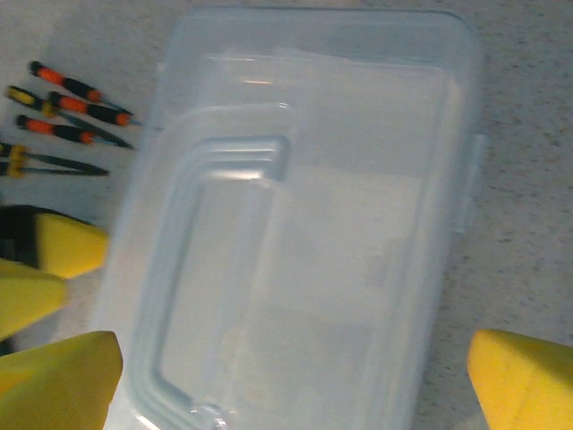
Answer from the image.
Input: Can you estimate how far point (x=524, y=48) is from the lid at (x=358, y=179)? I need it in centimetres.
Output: 14.0 centimetres
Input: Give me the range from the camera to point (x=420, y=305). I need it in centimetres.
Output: 23.1 centimetres
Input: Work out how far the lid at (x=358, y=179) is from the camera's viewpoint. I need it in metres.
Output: 0.254 metres
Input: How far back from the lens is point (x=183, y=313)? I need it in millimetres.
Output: 281 millimetres
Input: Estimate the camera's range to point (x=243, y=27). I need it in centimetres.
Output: 30.4 centimetres
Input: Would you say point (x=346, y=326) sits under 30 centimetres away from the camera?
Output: Yes
